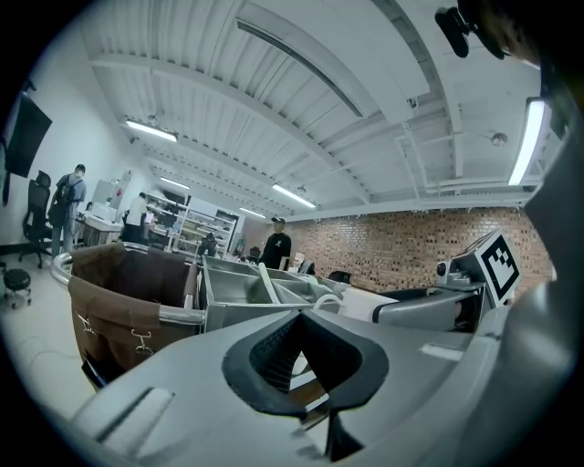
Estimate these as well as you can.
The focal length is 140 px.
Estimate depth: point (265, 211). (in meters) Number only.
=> 4.45
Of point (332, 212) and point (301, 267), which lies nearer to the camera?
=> point (301, 267)
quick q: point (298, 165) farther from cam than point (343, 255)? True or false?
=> False.
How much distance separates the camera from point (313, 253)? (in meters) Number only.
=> 3.67
